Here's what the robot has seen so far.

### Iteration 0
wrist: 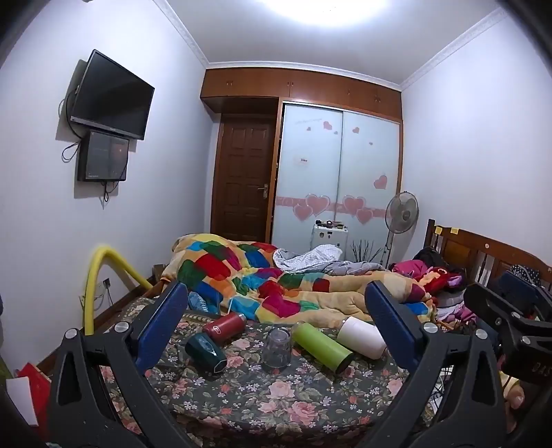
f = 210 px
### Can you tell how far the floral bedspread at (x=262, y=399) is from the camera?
12.6 inches

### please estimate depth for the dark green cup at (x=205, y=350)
15.0 inches

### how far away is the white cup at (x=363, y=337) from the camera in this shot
17.5 inches


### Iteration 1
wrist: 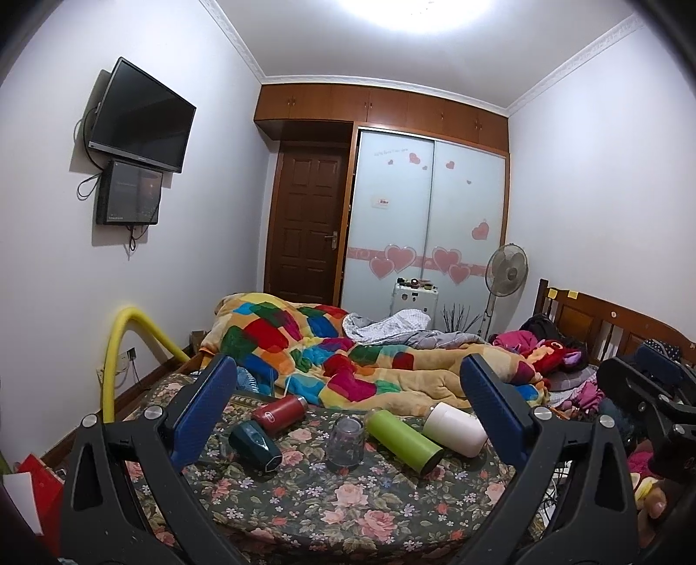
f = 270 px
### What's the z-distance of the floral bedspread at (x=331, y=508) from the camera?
12.2 inches

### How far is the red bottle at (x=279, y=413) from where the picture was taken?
18.9 inches

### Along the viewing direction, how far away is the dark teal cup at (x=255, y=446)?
14.6 inches


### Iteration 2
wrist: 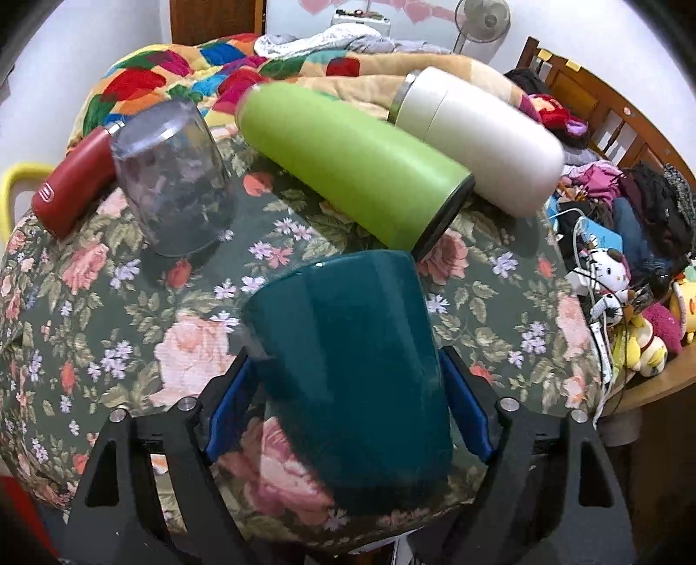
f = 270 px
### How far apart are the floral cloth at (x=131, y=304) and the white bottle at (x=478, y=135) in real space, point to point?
10.3 inches


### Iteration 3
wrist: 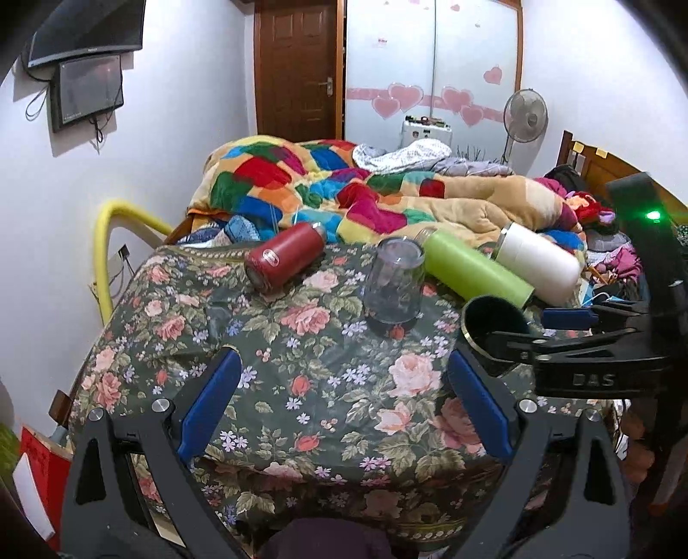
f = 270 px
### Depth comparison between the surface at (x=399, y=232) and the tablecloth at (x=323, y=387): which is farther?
the surface at (x=399, y=232)

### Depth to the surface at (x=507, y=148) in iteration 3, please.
63.3 inches


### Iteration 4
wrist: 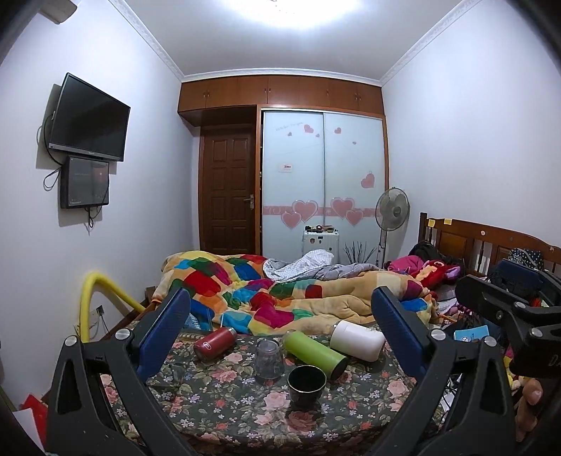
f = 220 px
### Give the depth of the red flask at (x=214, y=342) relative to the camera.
19.0 inches

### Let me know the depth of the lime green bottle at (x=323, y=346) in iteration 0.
17.2 inches

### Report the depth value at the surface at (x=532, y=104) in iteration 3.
46.4 inches

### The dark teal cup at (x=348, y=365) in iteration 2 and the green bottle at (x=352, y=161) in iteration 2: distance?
4.2 inches

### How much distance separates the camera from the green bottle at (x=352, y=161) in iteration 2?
5.3 inches

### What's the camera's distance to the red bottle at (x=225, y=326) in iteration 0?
19.4 inches

